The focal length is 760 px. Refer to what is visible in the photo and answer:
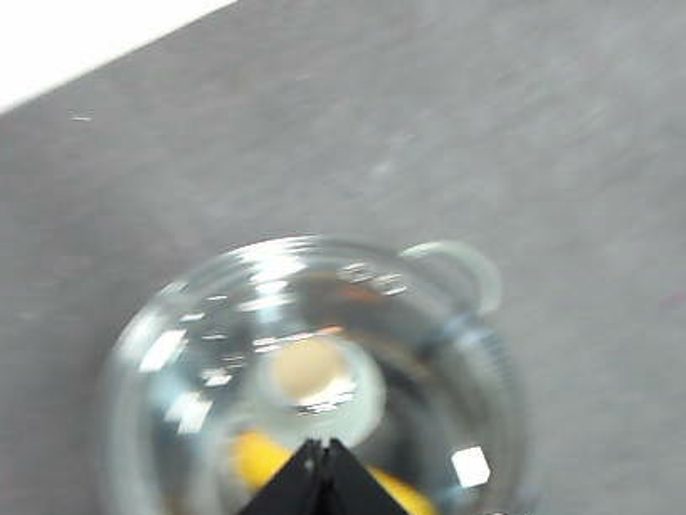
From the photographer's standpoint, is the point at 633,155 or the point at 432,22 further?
the point at 432,22

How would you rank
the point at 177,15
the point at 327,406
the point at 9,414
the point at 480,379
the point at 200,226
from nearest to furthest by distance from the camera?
the point at 327,406 → the point at 480,379 → the point at 9,414 → the point at 200,226 → the point at 177,15

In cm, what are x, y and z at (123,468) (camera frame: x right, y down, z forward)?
(-12.1, 11.7, 41.3)

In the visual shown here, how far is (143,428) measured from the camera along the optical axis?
0.436 m

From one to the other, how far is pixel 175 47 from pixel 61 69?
0.117 m

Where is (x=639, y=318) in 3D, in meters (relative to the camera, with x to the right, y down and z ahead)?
(0.238, 0.050, 0.619)

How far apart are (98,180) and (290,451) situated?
1.360ft

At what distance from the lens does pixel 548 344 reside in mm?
607

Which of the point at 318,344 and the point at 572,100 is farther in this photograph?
the point at 572,100

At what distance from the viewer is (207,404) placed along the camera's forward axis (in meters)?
0.492

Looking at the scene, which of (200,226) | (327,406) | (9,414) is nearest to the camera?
(327,406)

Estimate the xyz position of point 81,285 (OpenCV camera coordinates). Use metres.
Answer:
(-0.222, 0.024, 0.644)

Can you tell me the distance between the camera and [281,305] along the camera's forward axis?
504mm

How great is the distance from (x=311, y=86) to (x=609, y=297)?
351 millimetres

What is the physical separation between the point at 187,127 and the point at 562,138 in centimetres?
35.6

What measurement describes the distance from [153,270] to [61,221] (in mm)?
105

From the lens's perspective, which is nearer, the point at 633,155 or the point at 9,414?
the point at 9,414

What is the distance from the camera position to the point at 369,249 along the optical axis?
486 millimetres

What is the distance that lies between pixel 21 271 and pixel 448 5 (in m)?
0.515

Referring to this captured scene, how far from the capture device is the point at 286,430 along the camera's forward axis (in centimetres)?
38.6

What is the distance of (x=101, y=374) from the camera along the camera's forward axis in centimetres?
59.6

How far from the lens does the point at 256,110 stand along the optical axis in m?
0.756

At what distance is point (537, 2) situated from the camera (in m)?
0.843
